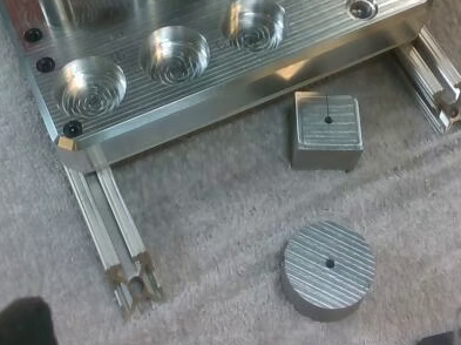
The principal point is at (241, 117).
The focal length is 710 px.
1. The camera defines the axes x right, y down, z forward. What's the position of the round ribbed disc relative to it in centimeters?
[4.8, 7.8, 38.6]
